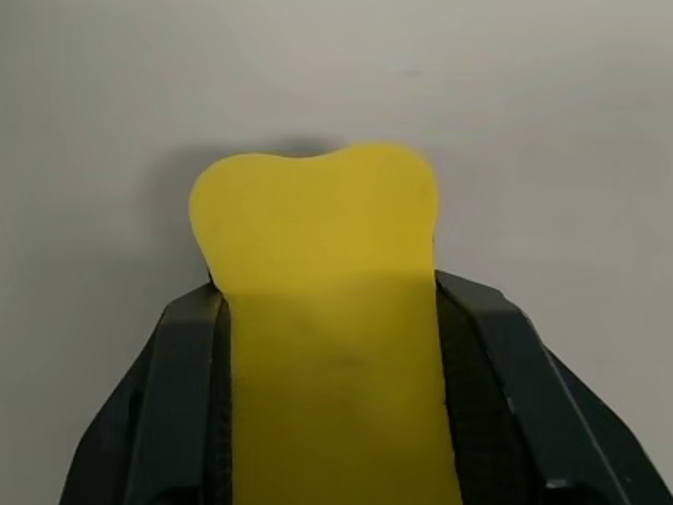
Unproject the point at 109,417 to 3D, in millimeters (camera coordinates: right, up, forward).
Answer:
(-23, -17, 67)

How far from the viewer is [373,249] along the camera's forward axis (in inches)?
3.70

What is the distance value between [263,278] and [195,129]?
36 mm

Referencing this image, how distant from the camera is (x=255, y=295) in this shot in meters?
0.089

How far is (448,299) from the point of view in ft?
0.287

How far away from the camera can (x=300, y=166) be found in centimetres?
9.8

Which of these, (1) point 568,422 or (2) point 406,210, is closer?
(1) point 568,422

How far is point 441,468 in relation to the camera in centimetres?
8.3

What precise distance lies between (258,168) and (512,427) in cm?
5.0

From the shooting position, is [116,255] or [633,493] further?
[116,255]

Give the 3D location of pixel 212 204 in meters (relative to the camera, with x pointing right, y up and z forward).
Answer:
(-0.018, 0.007, 0.094)

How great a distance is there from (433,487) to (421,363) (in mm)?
15

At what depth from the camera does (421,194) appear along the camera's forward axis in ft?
0.326

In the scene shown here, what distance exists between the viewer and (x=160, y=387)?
0.223ft

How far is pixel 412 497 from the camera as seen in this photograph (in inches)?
3.24

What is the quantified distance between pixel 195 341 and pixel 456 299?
3.3 centimetres

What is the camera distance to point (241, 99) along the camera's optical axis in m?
0.115

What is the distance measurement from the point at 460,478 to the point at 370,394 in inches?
0.57

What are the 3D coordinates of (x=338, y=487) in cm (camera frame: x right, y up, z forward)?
(0.0, -2.9, 8.2)
